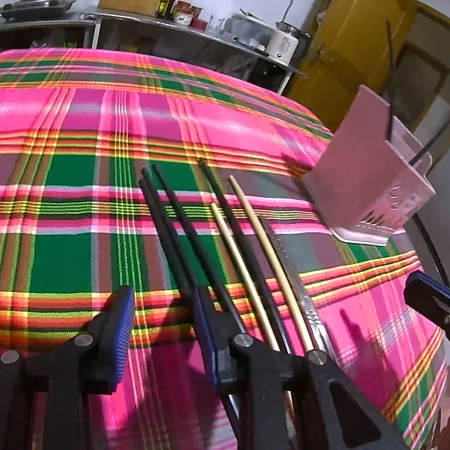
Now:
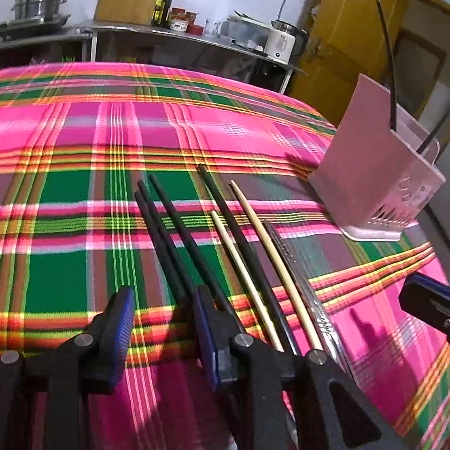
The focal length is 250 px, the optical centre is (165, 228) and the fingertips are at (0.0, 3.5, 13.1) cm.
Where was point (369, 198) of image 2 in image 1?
[360, 202]
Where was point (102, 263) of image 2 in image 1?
[107, 246]
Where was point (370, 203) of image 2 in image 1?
[360, 208]
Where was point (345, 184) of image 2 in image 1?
[338, 187]
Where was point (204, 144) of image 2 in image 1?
[205, 139]
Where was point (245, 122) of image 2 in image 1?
[245, 121]
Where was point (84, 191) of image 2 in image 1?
[89, 176]
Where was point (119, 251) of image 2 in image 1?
[123, 235]
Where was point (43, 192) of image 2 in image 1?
[49, 174]
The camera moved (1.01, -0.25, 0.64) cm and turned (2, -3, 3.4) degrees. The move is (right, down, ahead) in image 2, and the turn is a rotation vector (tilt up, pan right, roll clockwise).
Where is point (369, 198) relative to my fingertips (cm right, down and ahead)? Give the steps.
Same point in image 1: (360, 202)
Lens distortion: too large to triangulate
Estimated depth ≈ 16.9 cm
Right of the camera ≈ 18.5 cm
Down from the camera ≈ -2.8 cm
Offset = (right, down, depth) − fingertips = (18.5, -2.8, 16.9) − (0.0, 3.5, 13.1) = (18.5, -6.3, 3.8) cm
Between the fingers? no
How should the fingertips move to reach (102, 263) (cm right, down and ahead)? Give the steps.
Same point in image 1: (107, 246)
Lens distortion: small
Corrected for the turn = (107, 246) rotated by (-2, 3, -3.4) degrees = (122, 258)
Parallax in x = 122 − 102 = 20 px
Pixels from centre = 122 − 165 = -43 px
Depth = (focal length × move right − pixels from centre × move ahead) / parallax = (250 × 1.01 − (-43) × 0.64) / 20 = (252.5 − (-27.52)) / 20 = 280.02 / 20 = 14.0 cm
Right of the camera ≈ -3.7 cm
Down from the camera ≈ 2.0 cm
Offset = (right, down, depth) − fingertips = (-3.7, 2.0, 14.0) − (0.0, 3.5, 13.1) = (-3.7, -1.5, 0.9) cm
Between the fingers? maybe
